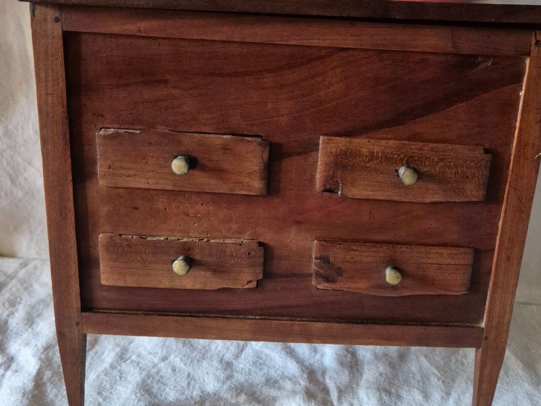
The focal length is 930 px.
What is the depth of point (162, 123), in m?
0.670
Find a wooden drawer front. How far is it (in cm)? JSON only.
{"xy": [387, 161], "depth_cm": 67.7}
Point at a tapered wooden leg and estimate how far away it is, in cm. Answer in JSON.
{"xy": [59, 200], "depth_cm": 68.7}
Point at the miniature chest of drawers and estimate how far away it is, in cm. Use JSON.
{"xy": [286, 154], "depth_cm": 68.0}
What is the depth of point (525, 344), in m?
0.943
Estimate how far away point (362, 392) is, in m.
0.849
